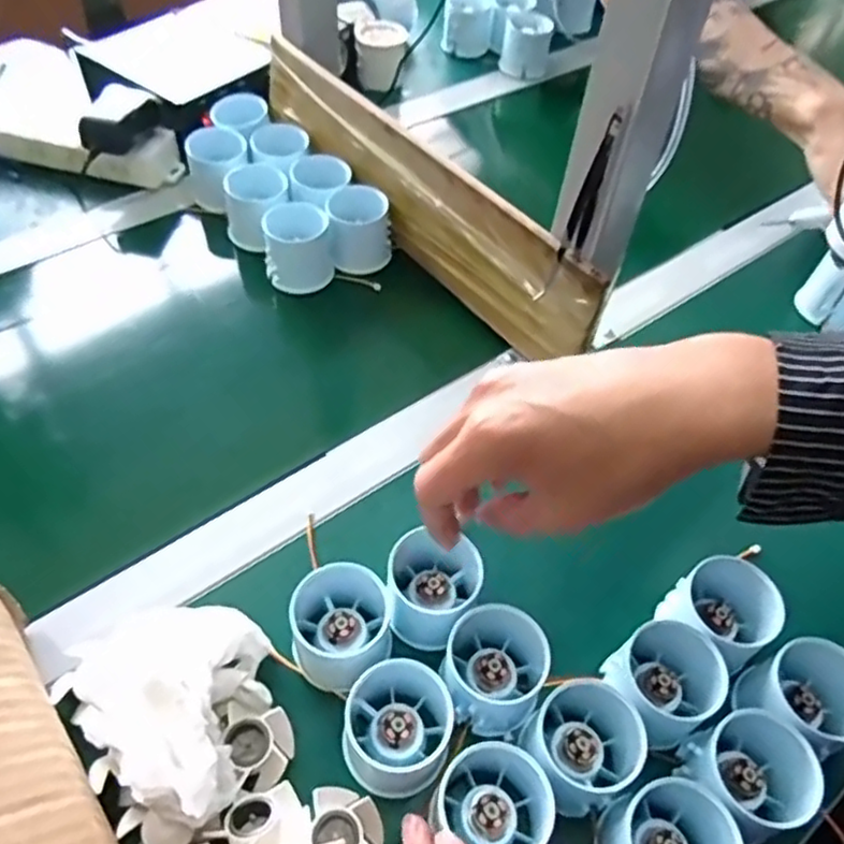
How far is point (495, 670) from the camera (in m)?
0.353
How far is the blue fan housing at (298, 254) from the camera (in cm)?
58.4
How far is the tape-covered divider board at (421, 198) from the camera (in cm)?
56.5
